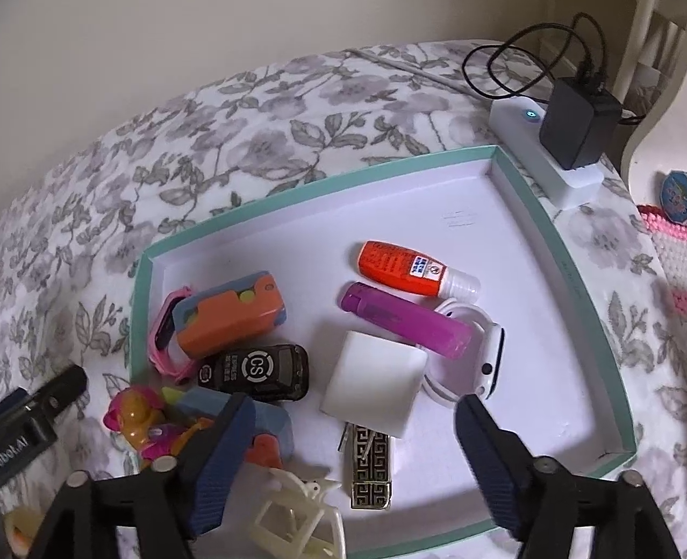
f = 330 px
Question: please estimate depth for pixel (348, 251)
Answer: 22.9 centimeters, roughly.

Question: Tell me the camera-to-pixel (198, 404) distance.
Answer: That's 16.3 centimeters.

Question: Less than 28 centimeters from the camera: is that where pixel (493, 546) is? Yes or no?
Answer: Yes.

